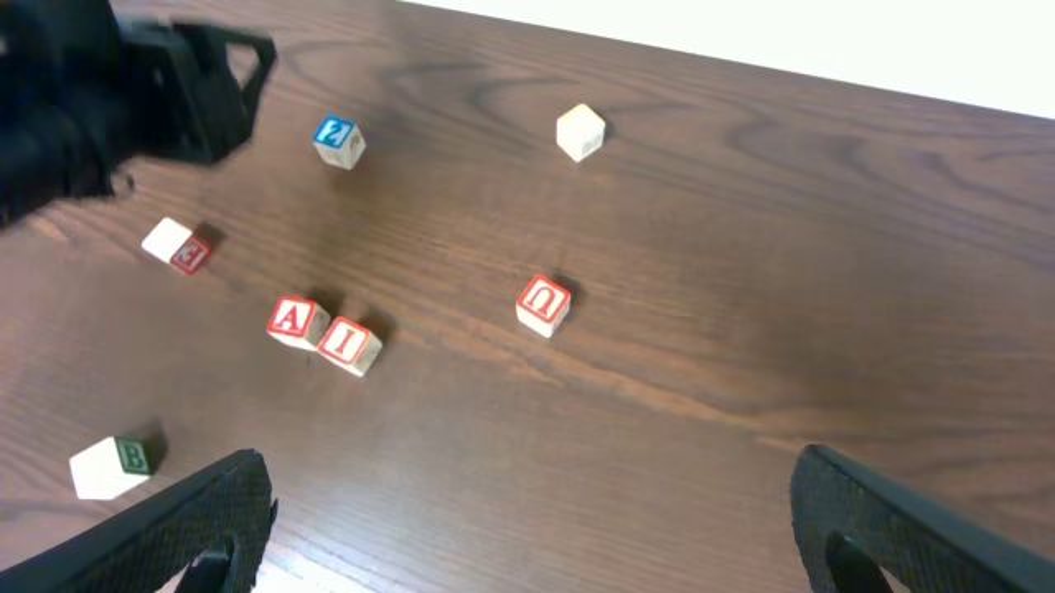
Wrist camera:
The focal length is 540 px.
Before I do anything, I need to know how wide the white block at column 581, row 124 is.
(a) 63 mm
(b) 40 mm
(b) 40 mm
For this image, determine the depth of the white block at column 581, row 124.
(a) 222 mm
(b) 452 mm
(b) 452 mm
